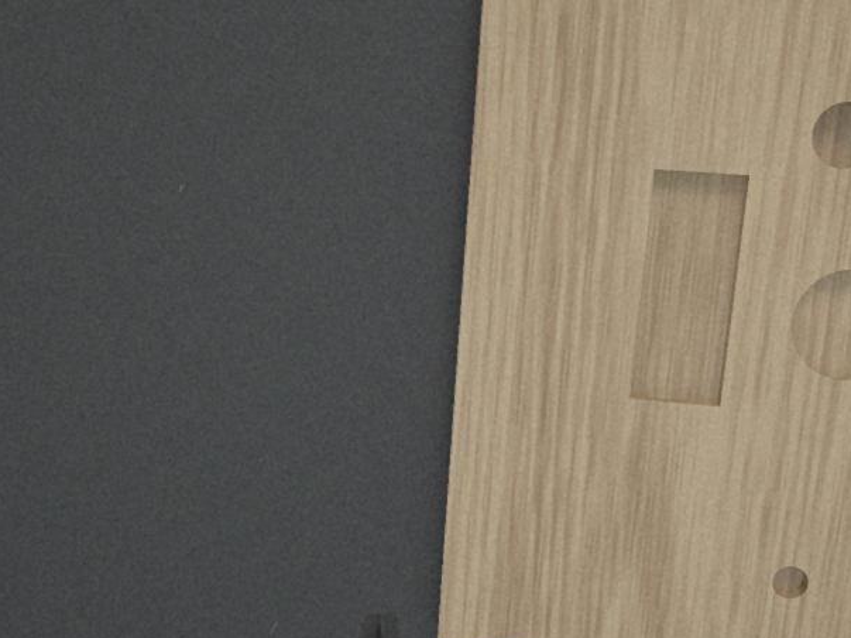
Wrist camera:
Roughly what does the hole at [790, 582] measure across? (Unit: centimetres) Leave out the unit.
1.0

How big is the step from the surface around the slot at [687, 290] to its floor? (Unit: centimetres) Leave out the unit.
0.4

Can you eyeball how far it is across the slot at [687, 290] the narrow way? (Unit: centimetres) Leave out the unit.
2.6

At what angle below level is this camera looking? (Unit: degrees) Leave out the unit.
79

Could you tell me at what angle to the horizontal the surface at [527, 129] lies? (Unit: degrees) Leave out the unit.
0

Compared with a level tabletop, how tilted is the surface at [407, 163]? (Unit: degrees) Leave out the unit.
0

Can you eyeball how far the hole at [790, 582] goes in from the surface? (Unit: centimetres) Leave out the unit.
0.5

